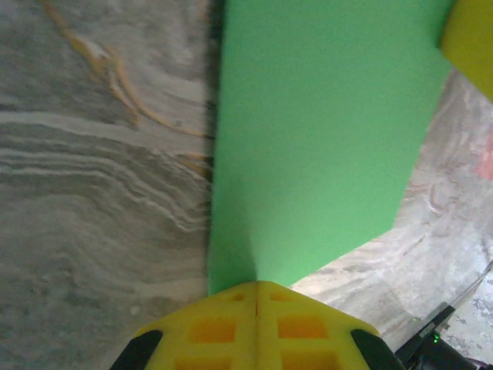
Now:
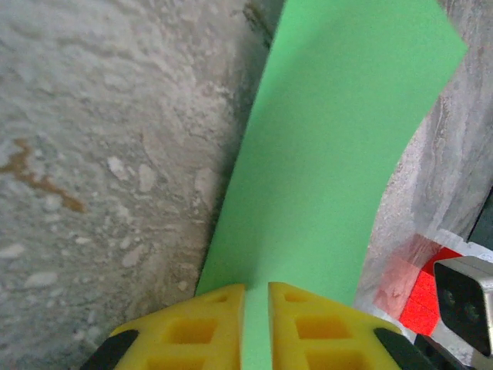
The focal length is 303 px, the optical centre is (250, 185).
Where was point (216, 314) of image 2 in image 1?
on the gripper
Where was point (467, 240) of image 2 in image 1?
out of view
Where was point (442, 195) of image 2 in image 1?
out of view
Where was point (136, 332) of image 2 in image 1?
on the gripper
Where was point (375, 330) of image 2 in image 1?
on the gripper
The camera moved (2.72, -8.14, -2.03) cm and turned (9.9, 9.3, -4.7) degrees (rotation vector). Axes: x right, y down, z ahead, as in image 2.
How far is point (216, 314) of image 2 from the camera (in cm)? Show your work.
In image 1: it moves with the camera, so can't triangulate
Depth ≈ 7.0 cm
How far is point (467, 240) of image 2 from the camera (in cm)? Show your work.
In image 1: out of view, so can't triangulate
Depth ≈ 48.1 cm
